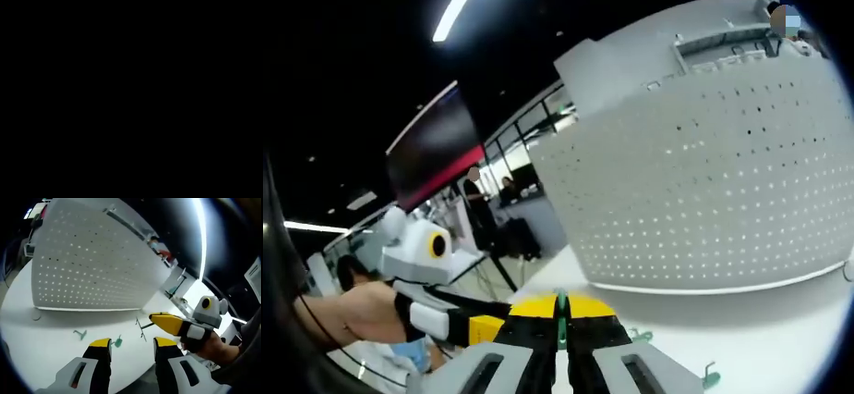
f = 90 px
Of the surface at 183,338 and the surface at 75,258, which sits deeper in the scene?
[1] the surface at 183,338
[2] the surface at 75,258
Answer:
[2]
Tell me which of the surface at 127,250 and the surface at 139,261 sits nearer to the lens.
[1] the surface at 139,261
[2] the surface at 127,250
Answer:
[2]
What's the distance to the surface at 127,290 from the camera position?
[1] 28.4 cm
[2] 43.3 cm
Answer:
[2]
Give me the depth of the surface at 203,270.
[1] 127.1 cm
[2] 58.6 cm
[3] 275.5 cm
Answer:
[3]
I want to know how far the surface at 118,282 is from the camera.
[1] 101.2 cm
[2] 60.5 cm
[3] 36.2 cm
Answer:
[3]
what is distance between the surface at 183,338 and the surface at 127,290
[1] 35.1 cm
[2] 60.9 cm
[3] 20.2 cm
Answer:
[1]
